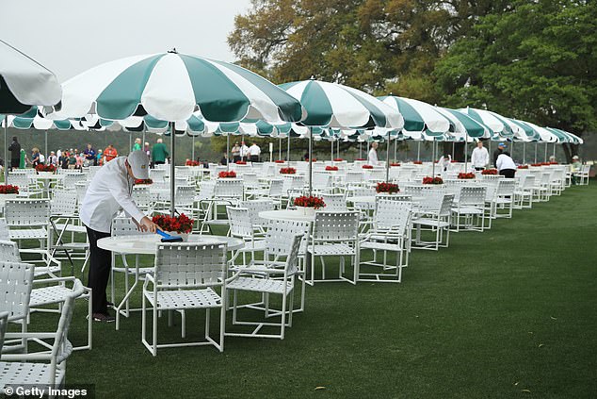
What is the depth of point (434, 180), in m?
14.383
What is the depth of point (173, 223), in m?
6.367
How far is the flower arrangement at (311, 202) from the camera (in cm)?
922.7
